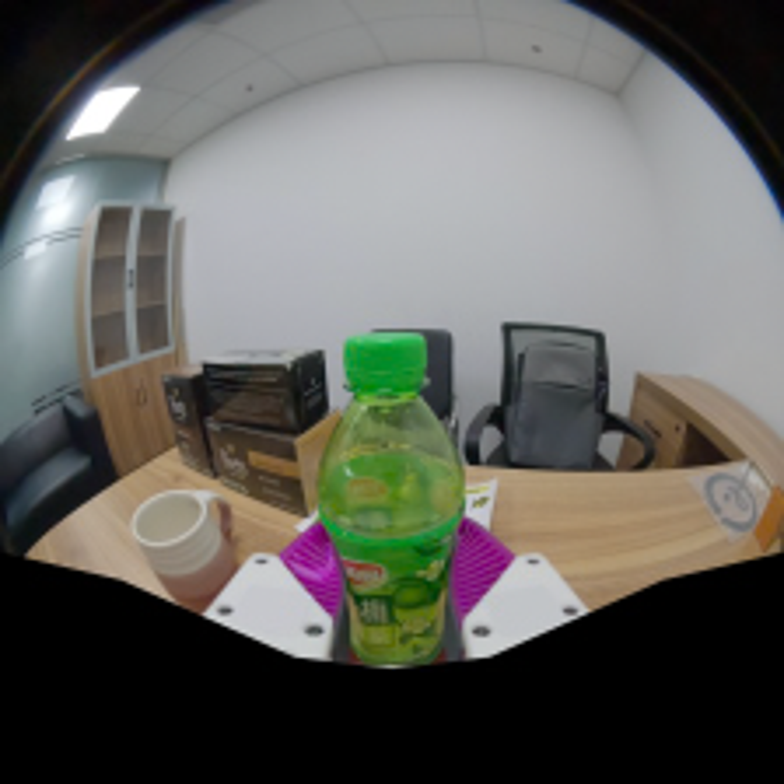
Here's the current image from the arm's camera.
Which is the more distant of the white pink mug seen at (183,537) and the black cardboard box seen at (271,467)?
the black cardboard box
